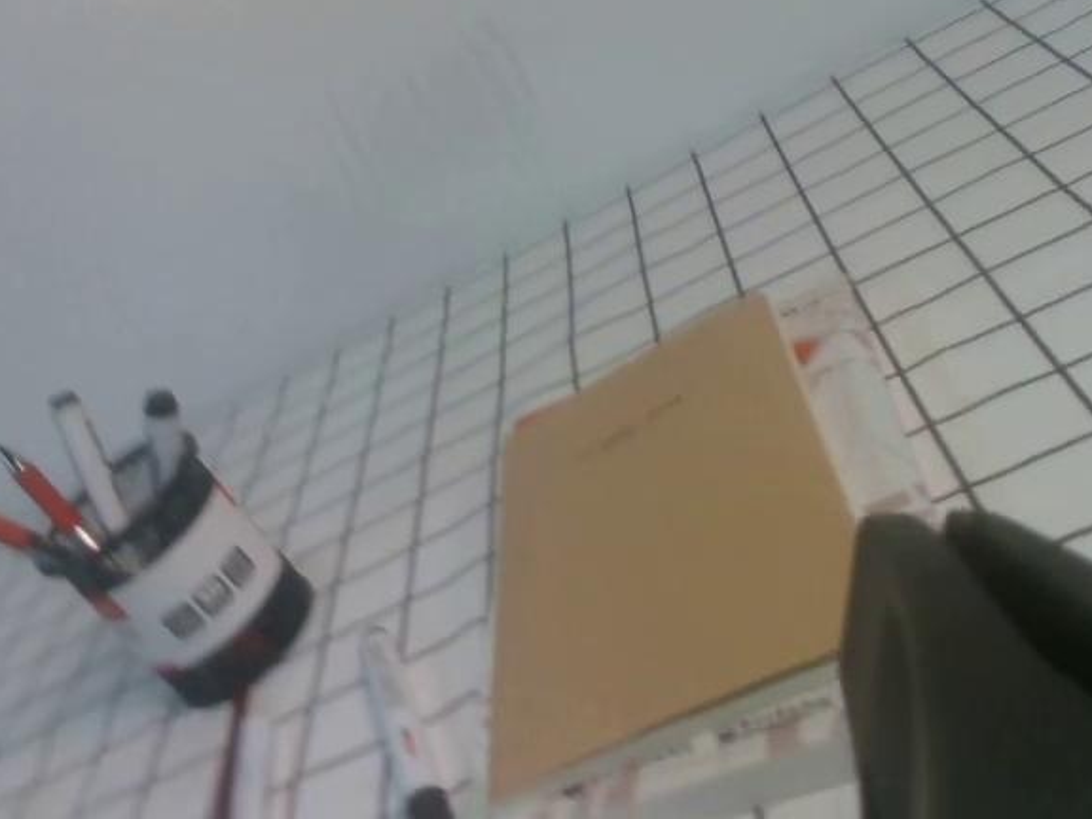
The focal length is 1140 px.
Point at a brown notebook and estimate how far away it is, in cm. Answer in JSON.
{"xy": [677, 520], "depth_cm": 41.6}
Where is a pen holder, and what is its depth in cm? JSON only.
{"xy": [213, 605], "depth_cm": 53.5}
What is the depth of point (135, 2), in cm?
73.1
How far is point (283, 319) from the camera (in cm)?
84.4
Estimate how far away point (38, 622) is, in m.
0.761
